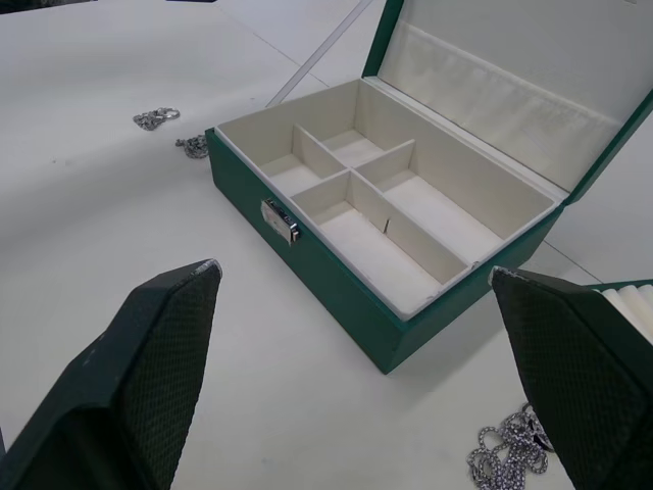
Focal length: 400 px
Operator: Guess how far point x=513, y=303 is from the lens.
Robot: 9.3 cm.
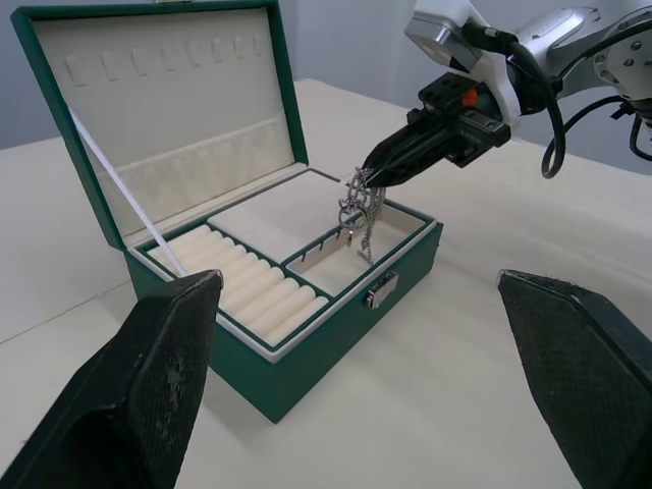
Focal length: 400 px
Operator: Guess how far point x=435, y=289 is from the lens.
Robot: 38.9 cm.
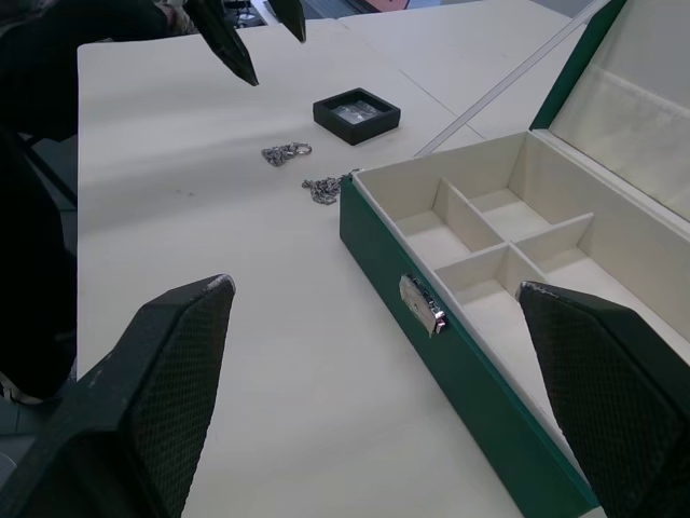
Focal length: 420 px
Operator: Guess how far point x=684, y=120 is from the lens.
Robot: 26.1 cm.
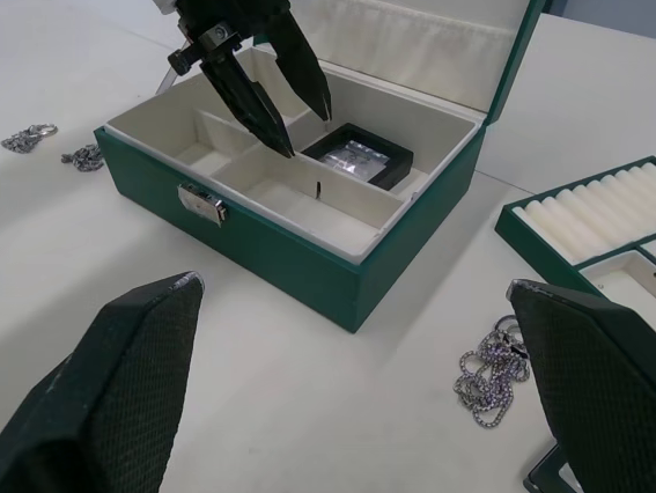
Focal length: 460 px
Operator: Guess how far point x=107, y=282 is from the lens.
Robot: 29.1 cm.
